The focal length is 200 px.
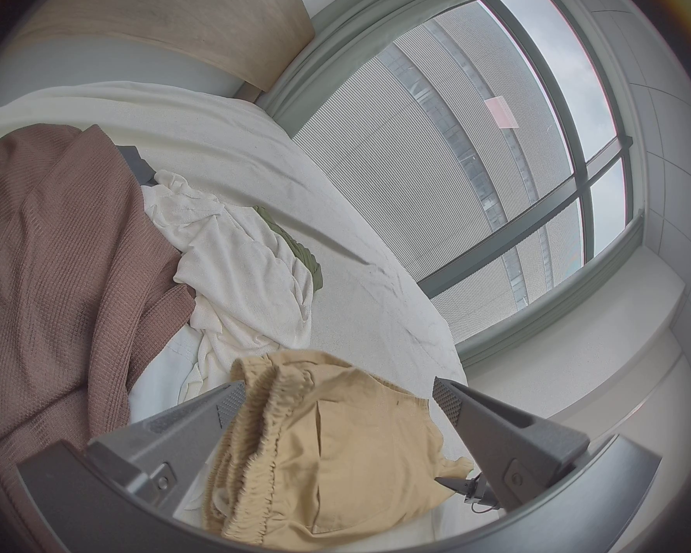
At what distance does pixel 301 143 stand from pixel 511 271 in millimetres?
1844

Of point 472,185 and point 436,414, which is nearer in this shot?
point 436,414

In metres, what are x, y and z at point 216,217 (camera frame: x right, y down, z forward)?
(-0.151, -0.071, 0.206)

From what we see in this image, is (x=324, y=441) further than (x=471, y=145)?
No

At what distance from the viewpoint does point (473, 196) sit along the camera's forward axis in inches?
46.30

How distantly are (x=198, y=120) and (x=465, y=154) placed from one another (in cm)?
135.5

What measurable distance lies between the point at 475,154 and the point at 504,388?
1924mm

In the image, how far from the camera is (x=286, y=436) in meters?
0.12

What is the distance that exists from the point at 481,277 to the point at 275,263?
168.9 centimetres

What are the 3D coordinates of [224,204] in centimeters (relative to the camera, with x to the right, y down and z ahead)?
(-16.2, -9.9, 23.7)

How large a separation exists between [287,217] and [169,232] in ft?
0.83

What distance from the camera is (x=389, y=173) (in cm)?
113.5

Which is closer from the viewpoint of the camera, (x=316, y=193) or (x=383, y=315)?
(x=383, y=315)

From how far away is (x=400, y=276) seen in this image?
997 mm

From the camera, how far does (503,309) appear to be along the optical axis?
5.363 ft

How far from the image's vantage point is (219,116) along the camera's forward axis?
0.41 m

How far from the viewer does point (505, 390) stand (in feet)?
4.54

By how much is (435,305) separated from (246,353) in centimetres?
163.0

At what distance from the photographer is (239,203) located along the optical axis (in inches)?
11.54

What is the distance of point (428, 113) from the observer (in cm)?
91.7

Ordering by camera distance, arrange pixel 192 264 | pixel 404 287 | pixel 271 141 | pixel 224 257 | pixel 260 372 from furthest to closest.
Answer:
pixel 404 287, pixel 271 141, pixel 224 257, pixel 192 264, pixel 260 372

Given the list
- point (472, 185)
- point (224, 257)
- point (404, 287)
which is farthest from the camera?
point (472, 185)

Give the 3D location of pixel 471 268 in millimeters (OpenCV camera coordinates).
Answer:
(883, -59, 1278)
